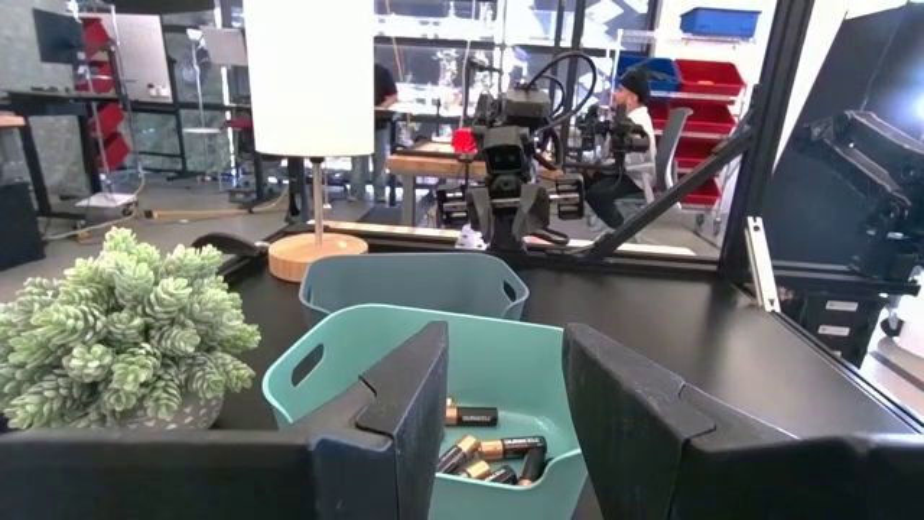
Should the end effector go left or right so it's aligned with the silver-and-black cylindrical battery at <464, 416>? Left.
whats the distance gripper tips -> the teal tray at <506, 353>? Roughly 27.4 cm.
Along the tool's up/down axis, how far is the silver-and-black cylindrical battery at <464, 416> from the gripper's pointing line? Down by 19.6 cm.
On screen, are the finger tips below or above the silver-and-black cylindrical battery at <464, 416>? Above.
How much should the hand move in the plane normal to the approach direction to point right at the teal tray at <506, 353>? Right by 2.1 cm; down by 13.9 cm.
